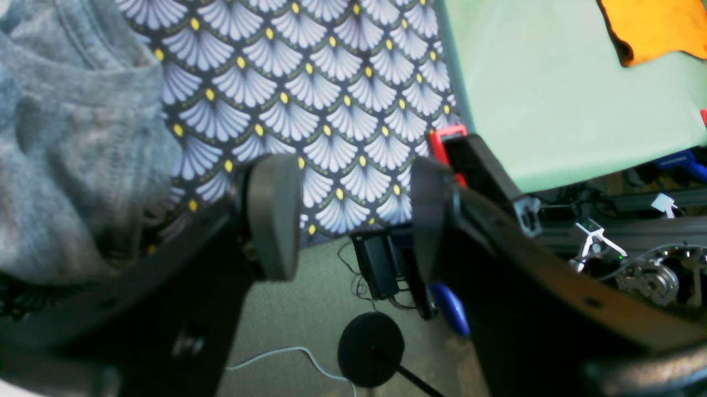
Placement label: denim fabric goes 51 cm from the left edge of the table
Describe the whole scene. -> Two blurry dark gripper jaws reach in over a dark cloth with a repeating fan pattern, with blue-grey denim fabric on the left and a pale green surface with an orange cloth on the right. Below the surface edge are a greyish floor, a black round base, a white cable and some black, red and blue equipment.
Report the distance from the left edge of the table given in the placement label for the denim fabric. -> The label gives 51 cm from the left edge of the table.
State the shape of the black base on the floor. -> The black base on the floor is round.
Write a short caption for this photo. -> A gripper's dark jaws hover over a patterned cloth, with denim fabric on one side and assorted equipment below.
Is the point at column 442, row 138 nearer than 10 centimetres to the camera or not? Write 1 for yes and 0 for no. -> 0
